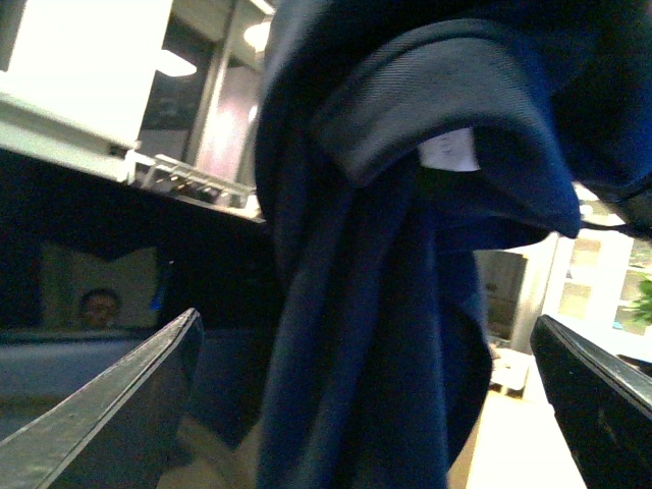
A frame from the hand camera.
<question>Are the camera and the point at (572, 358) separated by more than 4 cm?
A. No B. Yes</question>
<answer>B</answer>
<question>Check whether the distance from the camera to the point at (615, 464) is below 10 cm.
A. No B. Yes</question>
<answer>B</answer>
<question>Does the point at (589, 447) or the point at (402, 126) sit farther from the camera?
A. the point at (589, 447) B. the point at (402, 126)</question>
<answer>B</answer>
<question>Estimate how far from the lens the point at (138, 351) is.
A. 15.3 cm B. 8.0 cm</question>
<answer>B</answer>
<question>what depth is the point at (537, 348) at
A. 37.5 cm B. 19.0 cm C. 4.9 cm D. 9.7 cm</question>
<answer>D</answer>
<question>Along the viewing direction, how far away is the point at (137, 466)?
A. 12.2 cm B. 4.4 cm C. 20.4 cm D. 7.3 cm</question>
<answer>D</answer>
